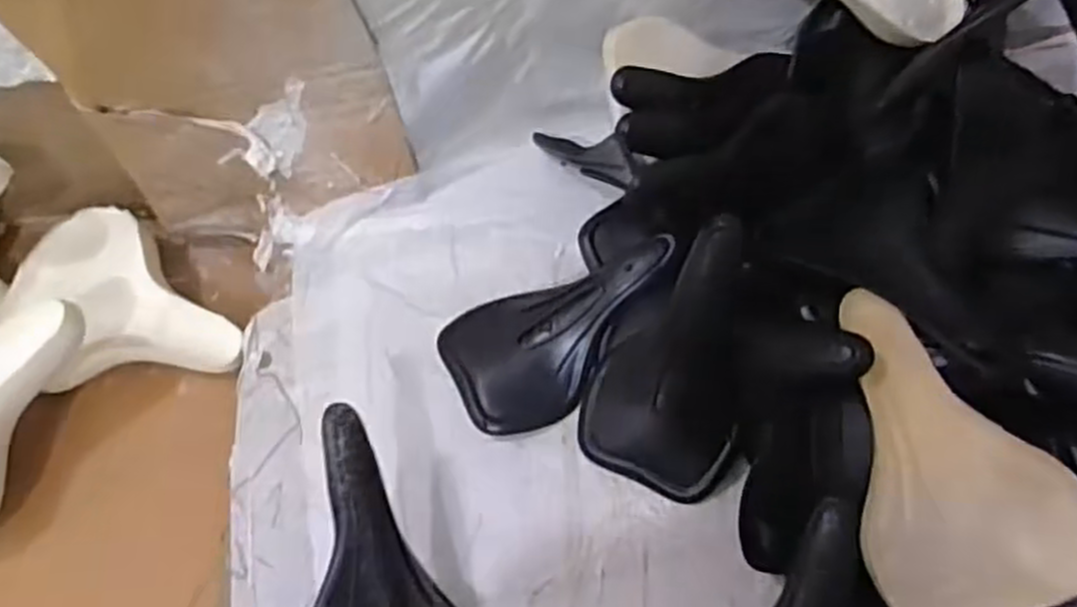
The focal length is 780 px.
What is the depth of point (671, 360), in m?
0.56
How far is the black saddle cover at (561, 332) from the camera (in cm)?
63.7
